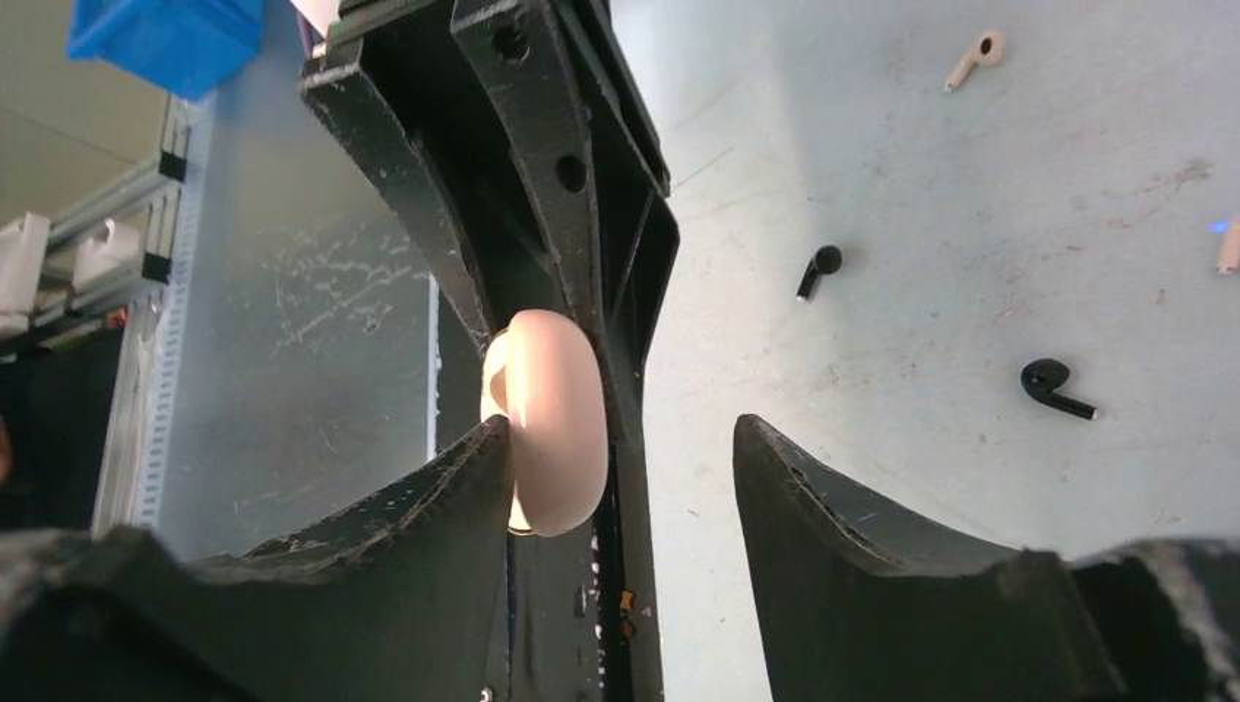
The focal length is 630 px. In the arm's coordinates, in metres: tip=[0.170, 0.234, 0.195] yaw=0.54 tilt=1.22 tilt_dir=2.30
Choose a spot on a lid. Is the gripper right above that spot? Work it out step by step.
Lid: pixel (553, 424)
Going straight down, the gripper lands at: (805, 485)
Offset right in the image: about -0.012 m
Offset up in the image: about 0.000 m
Image right, in the arm's axes = (cos(yaw), sin(yaw)) = (cos(0.54), sin(0.54)) = (0.858, 0.514)
Image up, in the arm's axes = (-sin(yaw), cos(yaw)) = (-0.514, 0.858)
Move = offset right * image right + offset up * image up = -0.012 * (0.858, 0.514) + 0.000 * (-0.514, 0.858) = (-0.010, -0.006) m
Target = tip + move = (0.170, 0.234) + (-0.010, -0.006) = (0.160, 0.228) m
Distance to move = sqrt((-0.010)^2 + (-0.006)^2) = 0.012 m
Lined up (within 0.02 m)? 0.012 < 0.02, so yes
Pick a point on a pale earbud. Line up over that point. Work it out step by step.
Pale earbud: pixel (971, 59)
Going straight down, the gripper lands at: (805, 485)
Offset right in the image: about 0.103 m
Offset up in the image: about 0.201 m
Image right, in the arm's axes = (cos(yaw), sin(yaw)) = (cos(0.54), sin(0.54)) = (0.858, 0.514)
Image up, in the arm's axes = (-sin(yaw), cos(yaw)) = (-0.514, 0.858)
Move = offset right * image right + offset up * image up = 0.103 * (0.858, 0.514) + 0.201 * (-0.514, 0.858) = (-0.015, 0.225) m
Target = tip + move = (0.170, 0.234) + (-0.015, 0.225) = (0.155, 0.459) m
Distance to move = sqrt((-0.015)^2 + 0.225^2) = 0.225 m
Lined up already (within 0.02 m)? 0.225 >= 0.02, so no
